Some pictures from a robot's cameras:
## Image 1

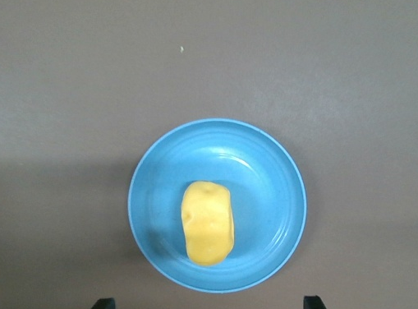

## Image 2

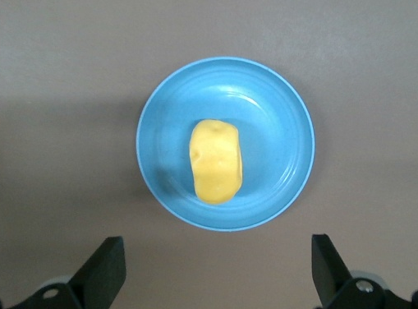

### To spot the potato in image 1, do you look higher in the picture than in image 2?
No.

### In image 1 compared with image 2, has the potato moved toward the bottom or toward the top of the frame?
Toward the bottom.

